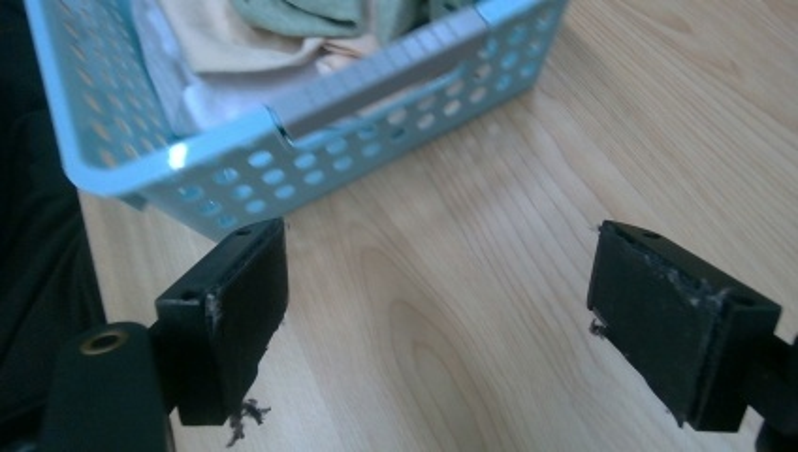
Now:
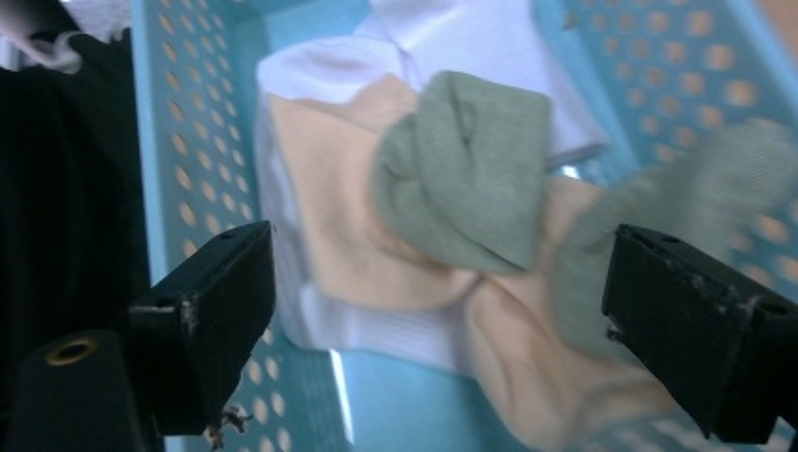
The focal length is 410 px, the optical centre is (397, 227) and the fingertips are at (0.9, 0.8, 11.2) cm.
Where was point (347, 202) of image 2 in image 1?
[212, 16]
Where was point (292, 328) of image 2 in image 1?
[179, 124]
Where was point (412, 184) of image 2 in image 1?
out of view
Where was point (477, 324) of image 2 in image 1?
[329, 66]
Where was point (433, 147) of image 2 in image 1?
out of view
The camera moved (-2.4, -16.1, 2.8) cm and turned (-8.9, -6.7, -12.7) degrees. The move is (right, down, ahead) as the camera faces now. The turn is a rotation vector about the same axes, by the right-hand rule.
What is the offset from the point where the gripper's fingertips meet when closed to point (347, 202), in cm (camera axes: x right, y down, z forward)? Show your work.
Same point in image 1: (212, 16)
Lens distortion: small
With the camera's turn undone = (212, 16) rotated by (8.9, 6.7, 12.7) degrees = (311, -95)
Disparity in y = -95 − 202 = -297 px
Pixels from centre = -95 − 227 = -322 px
Depth = (focal length × move down − pixels from centre × move ahead) ÷ disparity = (410 × (-16.1) − (-322) × 2.8) ÷ (-297) = (-6601 − (-901.6)) ÷ (-297) = -5699.4 ÷ (-297) = 19.2 cm
Right of the camera = (x − centre x) × depth ÷ focal length = (347 − 397) × 19.2 ÷ 410 = -2.3 cm
Down from the camera = (y − centre y) × depth ÷ focal length = (202 − 227) × 19.2 ÷ 410 = -1.2 cm
From the fingertips = (right, down, depth) − fingertips = (-2.3, -1.2, 19.2) − (0.9, 0.8, 11.2) = (-3.2, -2.0, 8.0) cm
Between the fingers? no
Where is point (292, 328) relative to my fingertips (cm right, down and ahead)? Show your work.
Same point in image 1: (179, 124)
Lens distortion: small
With the camera's turn undone = (179, 124) rotated by (8.9, 6.7, 12.7) degrees = (261, 19)
Disparity in y = 19 − 328 = -309 px
Pixels from centre = 19 − 227 = -208 px
Depth = (focal length × move down − pixels from centre × move ahead) ÷ disparity = (410 × (-16.1) − (-208) × 2.8) ÷ (-309) = (-6601 − (-582.4)) ÷ (-309) = -6018.6 ÷ (-309) = 19.5 cm
Right of the camera = (x − centre x) × depth ÷ focal length = (292 − 397) × 19.5 ÷ 410 = -5.0 cm
Down from the camera = (y − centre y) × depth ÷ focal length = (328 − 227) × 19.5 ÷ 410 = 4.8 cm
From the fingertips = (right, down, depth) − fingertips = (-5.0, 4.8, 19.5) − (0.9, 0.8, 11.2) = (-5.9, 4.0, 8.3) cm
Between the fingers? no
